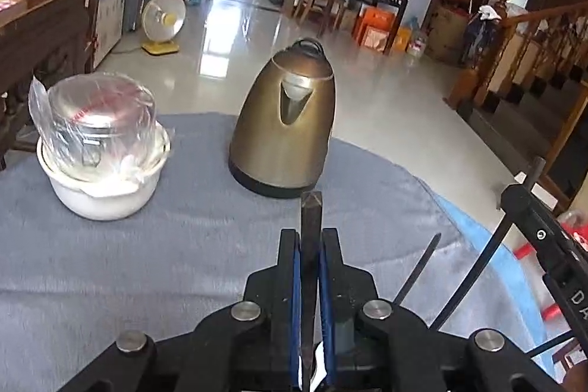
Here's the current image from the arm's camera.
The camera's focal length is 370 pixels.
Q: Give the depth of the kettle at (x=283, y=124) relative to the camera.
a) 50 cm b) 15 cm c) 27 cm d) 93 cm
A: a
Q: Let's figure out how wide the kettle at (x=283, y=124) is.
a) 14 cm b) 21 cm
A: a
Q: What is the real-world size of the kettle at (x=283, y=124) at its longest?
a) 3 cm b) 24 cm c) 12 cm d) 6 cm
A: b
Q: Distance of the round table at (x=66, y=285) relative to the kettle at (x=283, y=124)?
a) 35 cm b) 8 cm c) 4 cm d) 16 cm
A: a
Q: Work out how far the round table at (x=66, y=285) is from the camera's viewpoint.
a) 32 cm b) 16 cm
A: a
